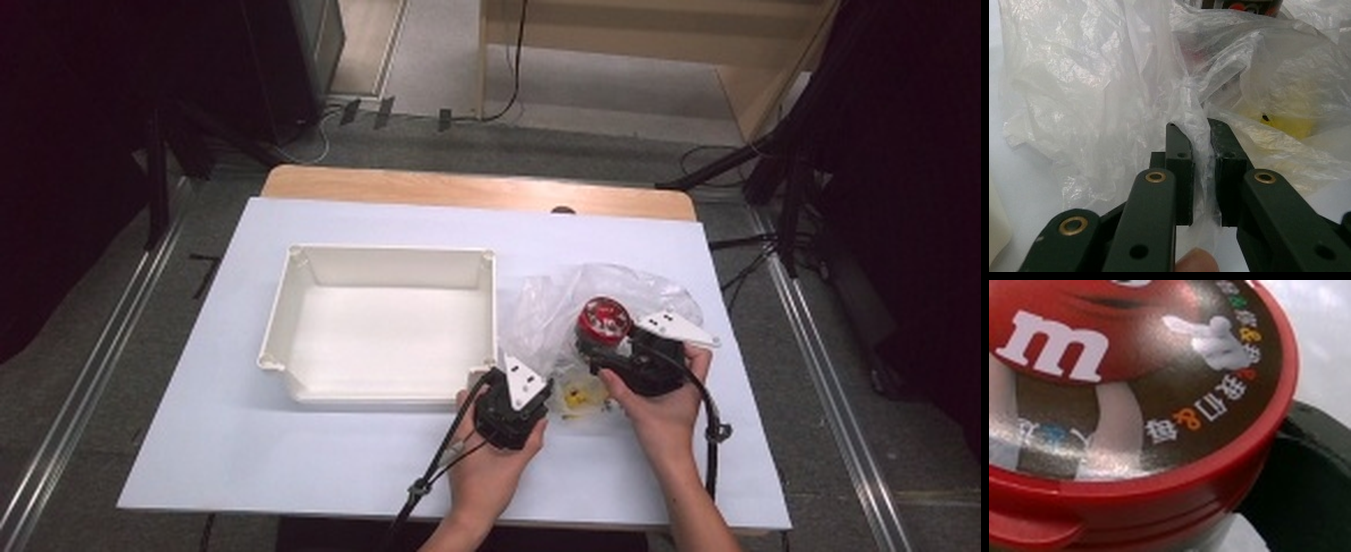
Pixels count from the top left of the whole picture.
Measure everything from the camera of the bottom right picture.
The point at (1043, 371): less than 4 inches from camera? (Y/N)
Y

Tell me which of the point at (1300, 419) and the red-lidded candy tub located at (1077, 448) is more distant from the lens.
point at (1300, 419)

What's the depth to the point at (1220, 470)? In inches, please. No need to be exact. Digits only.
3

